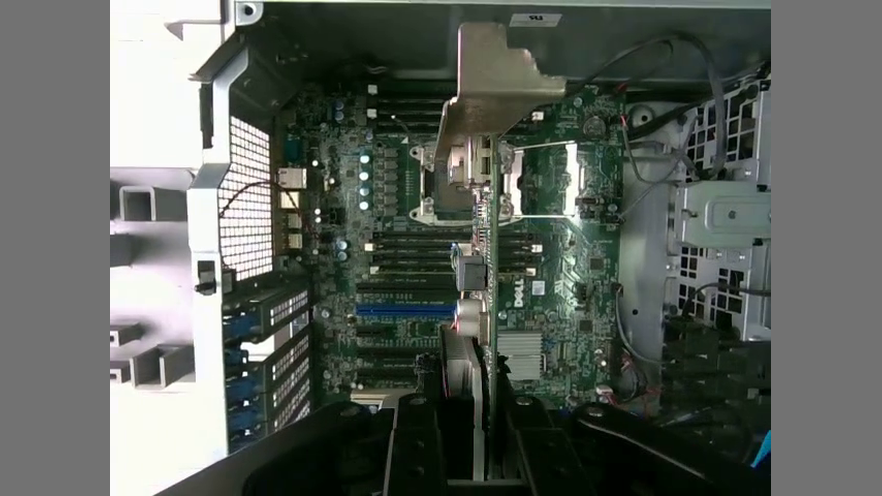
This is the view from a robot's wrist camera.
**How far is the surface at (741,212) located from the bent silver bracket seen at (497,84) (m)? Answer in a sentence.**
The bent silver bracket seen at (497,84) lies at a distance from the surface at (741,212) of about 0.292 m.

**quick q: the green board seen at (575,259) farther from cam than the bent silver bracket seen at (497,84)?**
Yes.

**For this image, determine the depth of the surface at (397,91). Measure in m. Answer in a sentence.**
Relative to the camera, the surface at (397,91) sits at a depth of 0.360 m.

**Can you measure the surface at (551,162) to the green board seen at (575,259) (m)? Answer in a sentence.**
distance from the surface at (551,162) to the green board seen at (575,259) is roughly 0.092 m

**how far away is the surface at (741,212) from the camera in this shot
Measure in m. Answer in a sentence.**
The distance from the camera to the surface at (741,212) comes out to 0.295 m.

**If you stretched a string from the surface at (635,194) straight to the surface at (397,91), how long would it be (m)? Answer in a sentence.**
The distance of the surface at (635,194) from the surface at (397,91) is about 0.236 m.

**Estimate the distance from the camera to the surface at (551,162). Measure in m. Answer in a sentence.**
The depth of the surface at (551,162) is 0.370 m.

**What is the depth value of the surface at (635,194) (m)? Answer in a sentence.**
The surface at (635,194) has a depth from the camera of 0.375 m.

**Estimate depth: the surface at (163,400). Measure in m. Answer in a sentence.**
The estimated depth of the surface at (163,400) from the camera is 0.407 m.

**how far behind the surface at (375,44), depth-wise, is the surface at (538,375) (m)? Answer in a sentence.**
Depth-wise, the surface at (538,375) exceeds the surface at (375,44) by 0.086 m.

